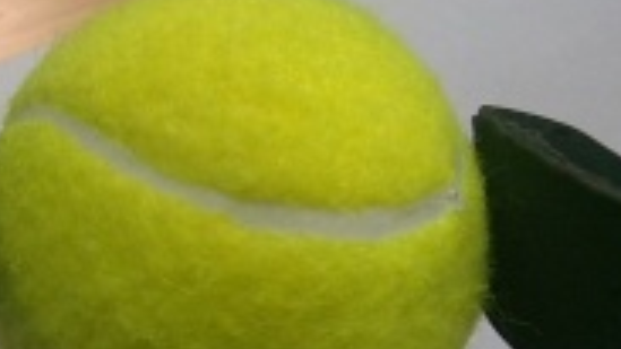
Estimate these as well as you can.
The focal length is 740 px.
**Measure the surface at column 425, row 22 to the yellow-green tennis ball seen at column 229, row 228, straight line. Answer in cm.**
36.5 centimetres

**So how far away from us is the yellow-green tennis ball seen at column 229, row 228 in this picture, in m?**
0.064 metres

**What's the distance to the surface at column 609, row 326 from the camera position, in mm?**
84 millimetres

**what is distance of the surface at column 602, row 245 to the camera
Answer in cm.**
8.5 centimetres

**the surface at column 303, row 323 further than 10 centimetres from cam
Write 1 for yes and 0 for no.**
0

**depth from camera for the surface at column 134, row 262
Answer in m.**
0.066 metres

